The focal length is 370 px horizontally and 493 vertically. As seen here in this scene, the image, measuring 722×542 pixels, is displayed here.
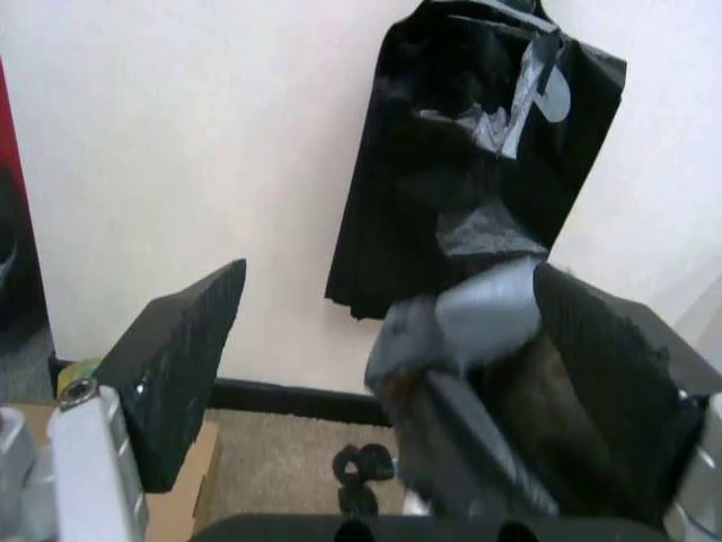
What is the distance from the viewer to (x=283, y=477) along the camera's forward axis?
59.9cm

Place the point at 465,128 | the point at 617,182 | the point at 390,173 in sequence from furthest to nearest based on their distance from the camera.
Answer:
the point at 617,182
the point at 390,173
the point at 465,128

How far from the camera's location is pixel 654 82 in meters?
0.52

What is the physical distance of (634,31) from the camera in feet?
1.60

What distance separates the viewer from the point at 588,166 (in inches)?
18.81

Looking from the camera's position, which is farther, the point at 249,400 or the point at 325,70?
the point at 249,400

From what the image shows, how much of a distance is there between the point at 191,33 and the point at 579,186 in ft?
1.72

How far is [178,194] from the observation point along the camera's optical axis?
51.3 centimetres

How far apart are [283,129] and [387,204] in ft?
0.53

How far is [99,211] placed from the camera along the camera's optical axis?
51.1 cm

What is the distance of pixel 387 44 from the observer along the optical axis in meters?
0.40

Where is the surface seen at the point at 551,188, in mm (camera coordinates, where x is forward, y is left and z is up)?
(505, -263, 90)

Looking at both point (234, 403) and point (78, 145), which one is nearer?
point (78, 145)

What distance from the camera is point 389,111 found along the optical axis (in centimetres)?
42.8

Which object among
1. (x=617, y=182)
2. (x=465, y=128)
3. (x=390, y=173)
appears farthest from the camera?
(x=617, y=182)

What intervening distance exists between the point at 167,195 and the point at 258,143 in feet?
0.47

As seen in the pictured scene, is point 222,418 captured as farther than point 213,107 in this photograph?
Yes

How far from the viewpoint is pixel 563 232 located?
59.5 cm

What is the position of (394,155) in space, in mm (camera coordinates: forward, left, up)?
(449, -41, 110)

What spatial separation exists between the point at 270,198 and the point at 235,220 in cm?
5.9

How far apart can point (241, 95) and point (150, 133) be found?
129 millimetres

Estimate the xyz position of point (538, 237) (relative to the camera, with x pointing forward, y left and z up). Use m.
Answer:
(0.543, -0.264, 0.041)

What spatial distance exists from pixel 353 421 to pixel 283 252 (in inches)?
11.58
